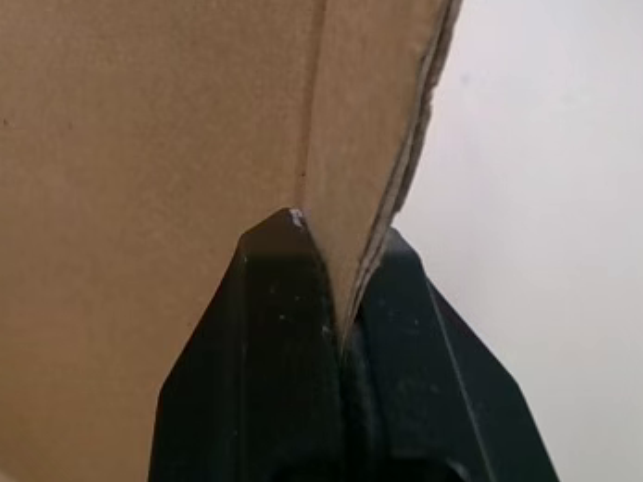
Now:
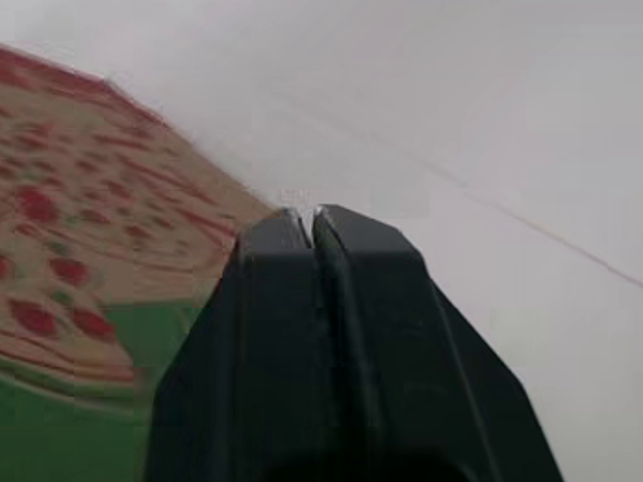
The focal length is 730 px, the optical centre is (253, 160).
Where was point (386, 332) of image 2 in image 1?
on the gripper
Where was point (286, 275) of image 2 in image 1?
on the gripper
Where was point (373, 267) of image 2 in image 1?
on the gripper
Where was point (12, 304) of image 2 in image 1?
moved
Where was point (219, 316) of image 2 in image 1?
on the gripper
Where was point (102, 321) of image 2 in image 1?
out of view
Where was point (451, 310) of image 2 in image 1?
on the gripper
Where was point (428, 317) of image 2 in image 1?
on the gripper
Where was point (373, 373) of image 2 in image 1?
on the gripper
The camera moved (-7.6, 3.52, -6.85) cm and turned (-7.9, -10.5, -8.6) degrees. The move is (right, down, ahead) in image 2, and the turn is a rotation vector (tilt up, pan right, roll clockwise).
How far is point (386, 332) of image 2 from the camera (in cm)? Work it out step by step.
Match in image 1: it moves with the camera, so can't triangulate
Estimated depth ~ 6.6 cm
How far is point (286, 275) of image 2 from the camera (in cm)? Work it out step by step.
Match in image 1: it moves with the camera, so can't triangulate
Estimated depth ~ 7.3 cm
